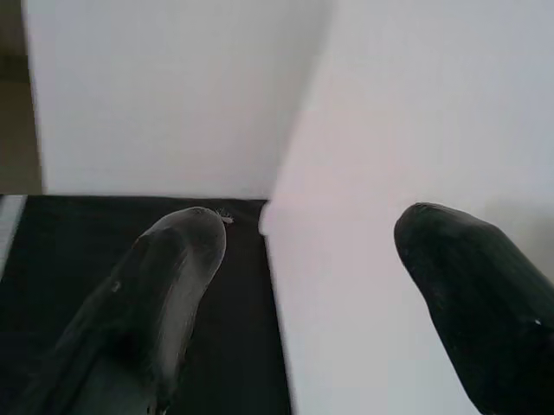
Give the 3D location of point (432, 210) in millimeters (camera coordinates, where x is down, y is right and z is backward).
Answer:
(1, 39, -89)

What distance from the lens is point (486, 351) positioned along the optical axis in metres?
0.066

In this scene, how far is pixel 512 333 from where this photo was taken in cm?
6.1

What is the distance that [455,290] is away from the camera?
72mm

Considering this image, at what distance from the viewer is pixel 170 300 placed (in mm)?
65

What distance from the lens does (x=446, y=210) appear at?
0.087 m

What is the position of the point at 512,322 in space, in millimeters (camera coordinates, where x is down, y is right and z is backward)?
(20, 40, -60)

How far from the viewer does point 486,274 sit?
0.218 feet

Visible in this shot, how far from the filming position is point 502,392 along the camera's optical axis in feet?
0.207

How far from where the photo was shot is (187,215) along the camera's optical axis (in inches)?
3.49

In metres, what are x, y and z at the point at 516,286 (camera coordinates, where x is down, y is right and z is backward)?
(0.014, 0.042, -0.063)

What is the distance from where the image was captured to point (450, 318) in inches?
2.90

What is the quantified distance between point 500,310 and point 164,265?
0.062 metres

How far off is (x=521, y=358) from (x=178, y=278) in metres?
0.063
